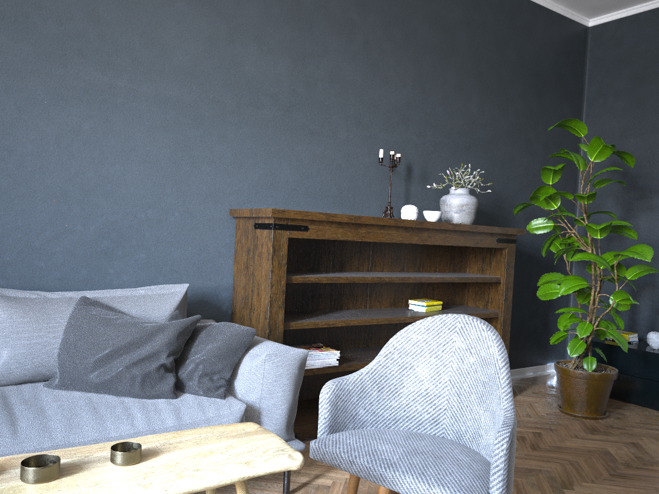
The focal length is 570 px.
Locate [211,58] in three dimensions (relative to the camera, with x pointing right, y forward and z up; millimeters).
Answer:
(-607, 2933, 1014)

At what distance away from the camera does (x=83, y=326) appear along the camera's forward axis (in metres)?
2.17

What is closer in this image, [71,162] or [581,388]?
[71,162]

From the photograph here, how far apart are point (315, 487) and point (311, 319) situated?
2.88 ft

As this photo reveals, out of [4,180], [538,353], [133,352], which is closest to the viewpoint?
[133,352]

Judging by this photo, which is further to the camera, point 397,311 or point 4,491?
point 397,311

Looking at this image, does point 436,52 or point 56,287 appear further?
point 436,52

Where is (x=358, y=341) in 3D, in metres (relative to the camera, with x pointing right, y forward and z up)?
(0.18, 3.54, -0.53)

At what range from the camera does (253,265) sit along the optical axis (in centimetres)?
287

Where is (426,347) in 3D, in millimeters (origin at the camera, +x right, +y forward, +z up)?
(334, 1955, -314)

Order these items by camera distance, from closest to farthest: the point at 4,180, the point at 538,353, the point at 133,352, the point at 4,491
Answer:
the point at 4,491 < the point at 133,352 < the point at 4,180 < the point at 538,353

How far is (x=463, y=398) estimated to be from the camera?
1.86m

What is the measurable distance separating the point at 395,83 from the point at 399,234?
1.09 metres

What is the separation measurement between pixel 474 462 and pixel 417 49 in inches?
112

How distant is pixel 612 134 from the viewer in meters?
4.66

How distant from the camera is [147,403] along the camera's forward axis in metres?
2.07

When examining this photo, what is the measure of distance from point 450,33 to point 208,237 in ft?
7.35

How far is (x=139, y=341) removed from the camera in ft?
6.99

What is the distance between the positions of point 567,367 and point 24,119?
134 inches

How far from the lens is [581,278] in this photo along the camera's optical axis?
3.76m

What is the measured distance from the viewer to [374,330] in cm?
361

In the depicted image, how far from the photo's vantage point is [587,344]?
11.8 feet

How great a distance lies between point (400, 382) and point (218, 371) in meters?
0.73
